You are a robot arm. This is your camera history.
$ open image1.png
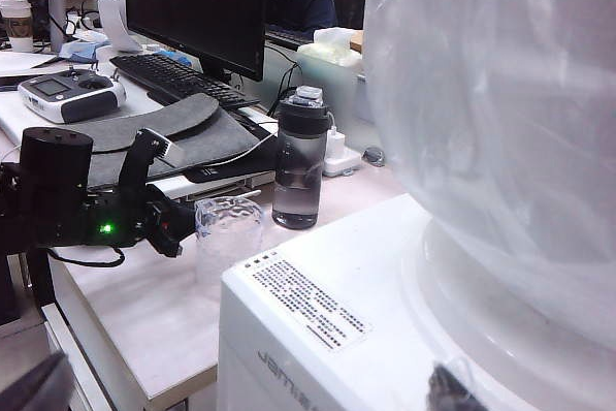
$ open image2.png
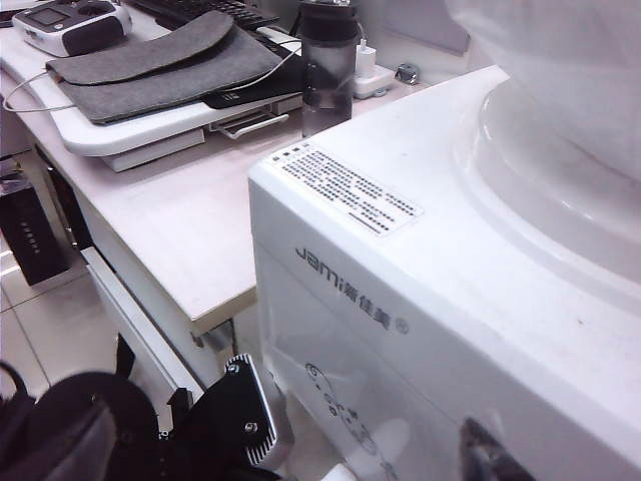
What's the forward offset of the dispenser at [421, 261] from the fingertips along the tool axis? roughly 8.1 centimetres
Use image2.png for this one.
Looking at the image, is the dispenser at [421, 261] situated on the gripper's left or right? right
